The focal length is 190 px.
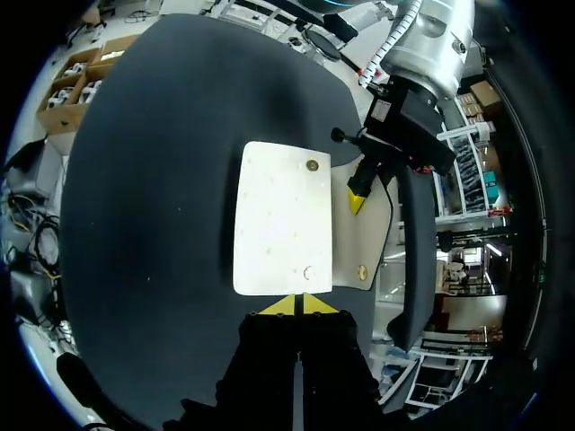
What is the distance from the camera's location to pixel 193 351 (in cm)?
19.6

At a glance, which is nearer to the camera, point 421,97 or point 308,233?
point 421,97

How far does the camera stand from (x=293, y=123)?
1.204 ft

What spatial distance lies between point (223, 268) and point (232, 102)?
281 mm

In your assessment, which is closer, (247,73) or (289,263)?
(289,263)

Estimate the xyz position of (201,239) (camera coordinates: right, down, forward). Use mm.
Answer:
(-131, 22, 234)

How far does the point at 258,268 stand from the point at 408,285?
964 millimetres

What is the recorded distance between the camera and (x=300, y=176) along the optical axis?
25.1 centimetres

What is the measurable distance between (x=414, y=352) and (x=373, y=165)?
324.7 centimetres

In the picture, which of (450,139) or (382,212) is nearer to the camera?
(382,212)

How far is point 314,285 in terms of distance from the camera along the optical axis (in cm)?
23.5

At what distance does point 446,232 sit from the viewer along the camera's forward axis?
1315 millimetres

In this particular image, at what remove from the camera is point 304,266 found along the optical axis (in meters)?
0.23

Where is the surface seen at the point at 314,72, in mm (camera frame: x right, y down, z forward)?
(52, -471, 455)

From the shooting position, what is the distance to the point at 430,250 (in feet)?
3.57

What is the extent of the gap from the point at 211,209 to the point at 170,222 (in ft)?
0.21

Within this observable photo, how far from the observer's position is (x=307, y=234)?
0.24 meters

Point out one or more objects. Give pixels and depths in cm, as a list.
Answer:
- bag (283, 221): 23.6 cm
